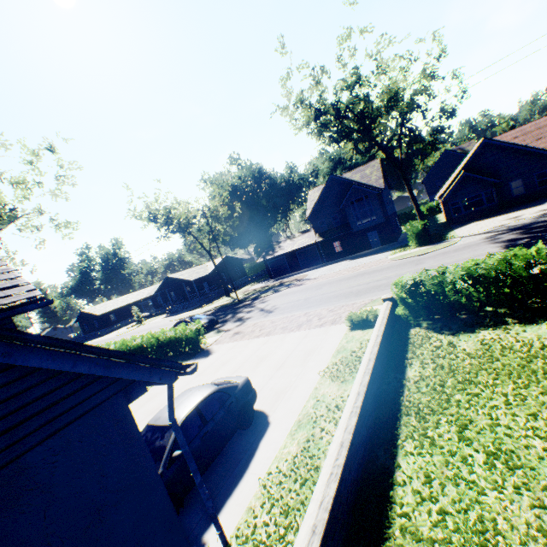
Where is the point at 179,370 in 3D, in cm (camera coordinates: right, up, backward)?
(-152, -156, -441)

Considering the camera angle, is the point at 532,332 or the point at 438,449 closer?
the point at 438,449

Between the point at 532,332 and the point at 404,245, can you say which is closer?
the point at 532,332

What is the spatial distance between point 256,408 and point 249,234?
199ft

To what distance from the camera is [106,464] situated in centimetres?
371

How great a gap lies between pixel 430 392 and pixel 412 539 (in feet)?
11.3

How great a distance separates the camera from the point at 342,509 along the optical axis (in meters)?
4.42

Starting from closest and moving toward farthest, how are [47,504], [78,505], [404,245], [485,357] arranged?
[47,504], [78,505], [485,357], [404,245]

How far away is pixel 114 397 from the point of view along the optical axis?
3990 mm

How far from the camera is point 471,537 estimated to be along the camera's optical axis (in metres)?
3.79

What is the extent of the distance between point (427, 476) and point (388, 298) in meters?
7.88

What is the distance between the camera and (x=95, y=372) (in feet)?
11.6

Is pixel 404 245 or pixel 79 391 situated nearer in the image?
pixel 79 391

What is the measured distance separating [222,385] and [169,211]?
111ft

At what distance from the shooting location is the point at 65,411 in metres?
3.50

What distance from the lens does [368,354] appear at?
8.00 metres

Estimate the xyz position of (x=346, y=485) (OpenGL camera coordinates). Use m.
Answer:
(1.26, -3.67, -4.72)

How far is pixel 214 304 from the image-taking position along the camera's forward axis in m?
40.4

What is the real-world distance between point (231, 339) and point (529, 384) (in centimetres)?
1496

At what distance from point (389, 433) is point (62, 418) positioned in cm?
607

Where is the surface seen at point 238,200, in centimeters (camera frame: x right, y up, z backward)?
(-864, 1780, -6662)

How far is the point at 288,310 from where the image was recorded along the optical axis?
20234 millimetres

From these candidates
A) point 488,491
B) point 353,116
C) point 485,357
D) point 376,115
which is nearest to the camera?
point 488,491
